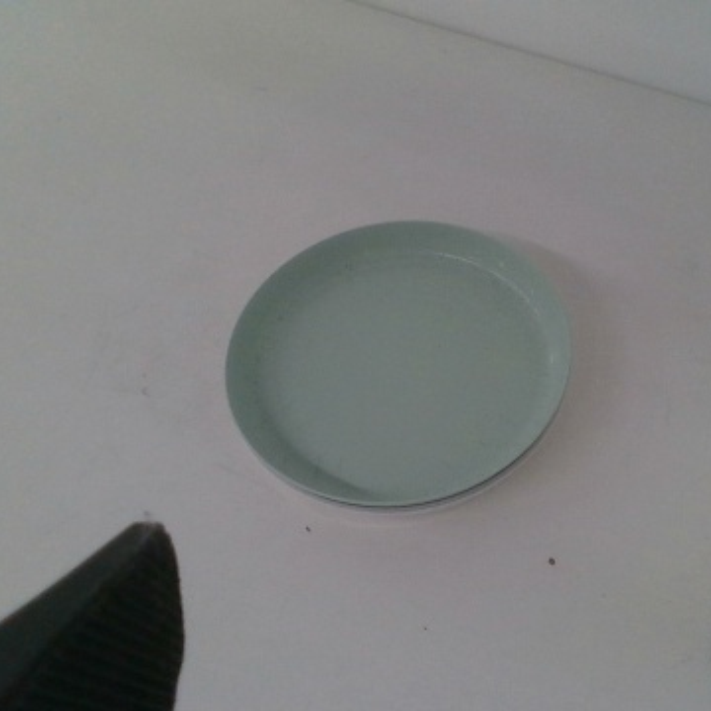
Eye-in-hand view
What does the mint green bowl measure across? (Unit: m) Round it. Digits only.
0.18
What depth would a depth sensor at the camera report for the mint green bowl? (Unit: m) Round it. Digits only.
0.50
